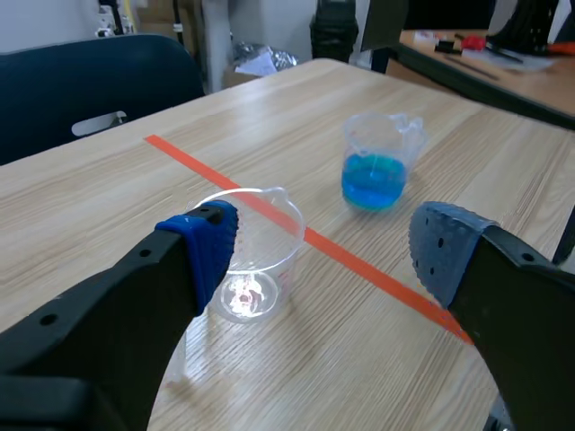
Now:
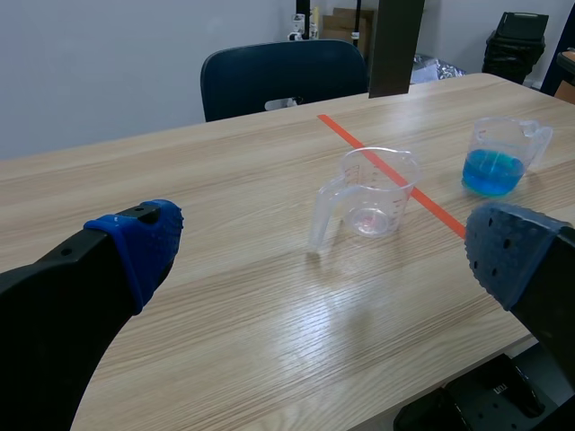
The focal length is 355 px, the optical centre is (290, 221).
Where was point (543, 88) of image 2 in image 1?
[373, 67]
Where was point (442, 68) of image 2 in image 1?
[275, 55]
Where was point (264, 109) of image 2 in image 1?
[72, 135]
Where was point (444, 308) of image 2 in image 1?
[384, 411]
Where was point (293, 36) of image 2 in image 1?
[102, 32]
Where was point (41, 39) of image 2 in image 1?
out of view
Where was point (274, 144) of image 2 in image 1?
[85, 194]
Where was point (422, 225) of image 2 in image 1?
[318, 277]
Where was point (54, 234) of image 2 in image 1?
out of view
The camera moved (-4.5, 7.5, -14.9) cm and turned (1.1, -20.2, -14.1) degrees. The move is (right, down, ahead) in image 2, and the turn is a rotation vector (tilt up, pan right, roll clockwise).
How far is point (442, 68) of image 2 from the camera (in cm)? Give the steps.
In image 1: (275, 55)
Lens distortion: small
Corrected for the turn = (275, 55) rotated by (-1.1, 20.2, 14.1) degrees = (446, 69)
Disparity in x = 446 - 442 = 4 px, too small to triangulate
Depth: about 232.8 cm
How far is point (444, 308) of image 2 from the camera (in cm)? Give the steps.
In image 1: (384, 411)
Lens distortion: small
Corrected for the turn = (384, 411) rotated by (-1.1, 20.2, 14.1) degrees = (476, 486)
Disparity in y = 486 - 308 = 178 px
Pixels from centre = 486 - 221 = 265 px
Depth = (focal length * move down - pixels from centre * move ahead) / disparity = (355 * 7.5 - 265 * (-14.9)) / 178 = (2662.5 - (-3948.5)) / 178 = 6611 / 178 = 37.1 cm
